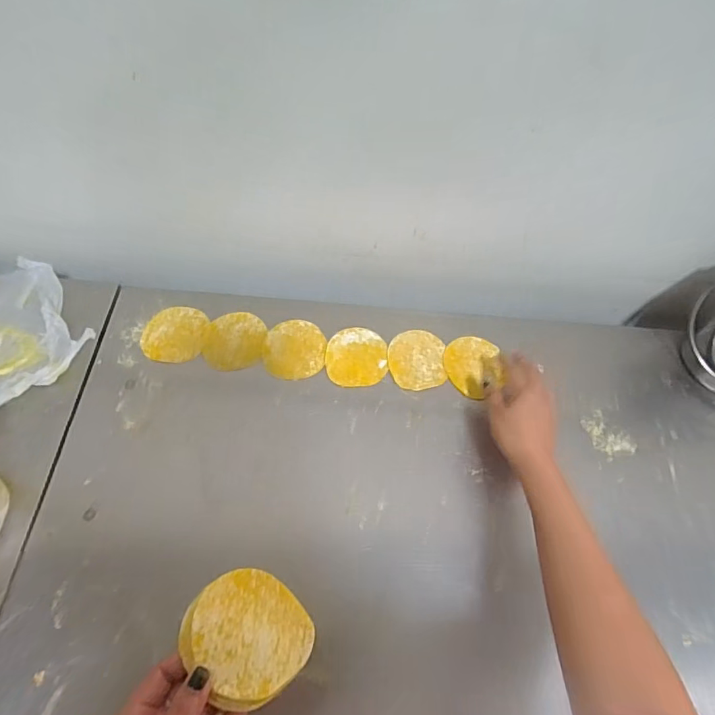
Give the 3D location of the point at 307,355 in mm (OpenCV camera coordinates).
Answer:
(-61, -3, 602)

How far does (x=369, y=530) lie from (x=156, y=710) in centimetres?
24.0

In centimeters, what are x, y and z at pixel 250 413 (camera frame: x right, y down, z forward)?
(-12.3, 6.4, 56.6)

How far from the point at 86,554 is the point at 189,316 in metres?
0.28

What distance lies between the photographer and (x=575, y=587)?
363 millimetres

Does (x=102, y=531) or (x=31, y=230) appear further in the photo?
(x=31, y=230)

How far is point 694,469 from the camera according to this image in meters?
0.56

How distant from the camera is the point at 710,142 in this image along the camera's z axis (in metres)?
0.72

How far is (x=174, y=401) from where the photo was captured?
564 mm

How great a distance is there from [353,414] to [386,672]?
25.5 centimetres

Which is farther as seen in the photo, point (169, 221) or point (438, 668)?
point (169, 221)

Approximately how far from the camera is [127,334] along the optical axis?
23.63 inches

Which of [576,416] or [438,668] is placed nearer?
[438,668]

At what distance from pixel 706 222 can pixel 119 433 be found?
86.2 centimetres

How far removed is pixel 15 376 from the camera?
1.829 feet

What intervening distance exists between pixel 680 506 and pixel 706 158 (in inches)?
20.52

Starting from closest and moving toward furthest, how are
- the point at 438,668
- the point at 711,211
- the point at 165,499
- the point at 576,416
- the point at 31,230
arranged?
the point at 438,668, the point at 165,499, the point at 576,416, the point at 31,230, the point at 711,211

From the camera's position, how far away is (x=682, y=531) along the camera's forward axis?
0.53m

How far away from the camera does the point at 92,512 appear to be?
49.6cm

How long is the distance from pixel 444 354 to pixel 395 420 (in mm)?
110

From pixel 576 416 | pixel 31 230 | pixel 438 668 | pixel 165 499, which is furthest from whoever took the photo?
pixel 31 230

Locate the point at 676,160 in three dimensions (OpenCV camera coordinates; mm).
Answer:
(482, -298, 743)

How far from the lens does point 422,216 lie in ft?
2.82
